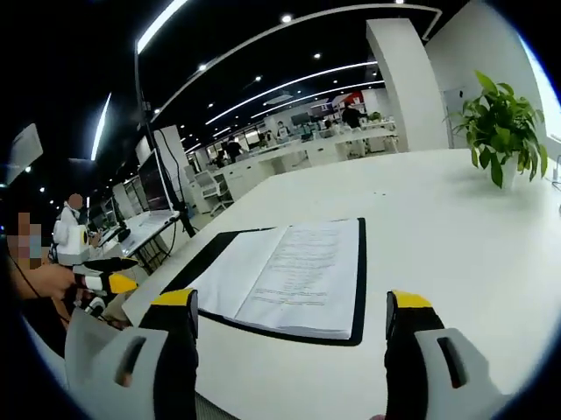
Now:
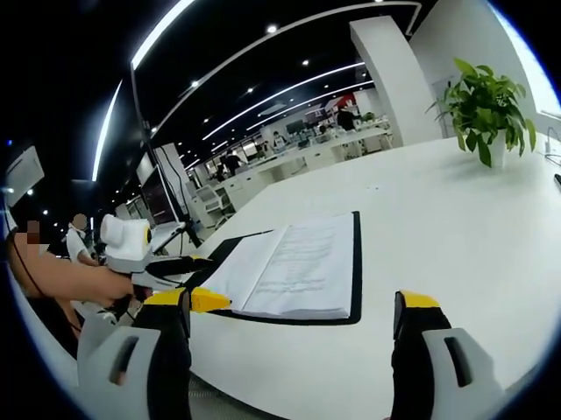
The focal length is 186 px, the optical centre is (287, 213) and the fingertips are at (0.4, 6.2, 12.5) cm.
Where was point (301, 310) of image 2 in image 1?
[301, 327]
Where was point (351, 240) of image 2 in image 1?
[355, 250]
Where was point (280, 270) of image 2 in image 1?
[278, 277]
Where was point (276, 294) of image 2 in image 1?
[273, 304]
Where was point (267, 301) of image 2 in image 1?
[263, 311]
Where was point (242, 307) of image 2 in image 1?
[234, 315]
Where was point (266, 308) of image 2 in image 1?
[262, 319]
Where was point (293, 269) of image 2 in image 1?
[292, 278]
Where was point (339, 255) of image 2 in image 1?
[343, 267]
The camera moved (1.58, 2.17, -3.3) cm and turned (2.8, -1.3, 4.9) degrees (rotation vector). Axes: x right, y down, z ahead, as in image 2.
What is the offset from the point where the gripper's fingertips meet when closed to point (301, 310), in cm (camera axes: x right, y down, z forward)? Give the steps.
Same point in image 1: (301, 327)
Lens distortion: too large to triangulate
Depth ≈ 24.5 cm
Right of the camera ≈ 2.1 cm
Down from the camera ≈ 14.1 cm
Offset = (right, down, depth) − fingertips = (2.1, 14.1, 24.5) − (0.4, 6.2, 12.5) = (1.7, 7.9, 12.0) cm
If I closed now, would that point be between the fingertips? no
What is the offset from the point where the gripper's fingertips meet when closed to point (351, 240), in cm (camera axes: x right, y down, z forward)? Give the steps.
Same point in image 1: (355, 250)
Lens distortion: too large to triangulate
Depth ≈ 36.3 cm
Right of the camera ≈ 13.0 cm
Down from the camera ≈ 5.4 cm
Offset = (right, down, depth) − fingertips = (13.0, 5.4, 36.3) − (0.4, 6.2, 12.5) = (12.6, -0.8, 23.8) cm
If I closed now, would that point be between the fingertips? no
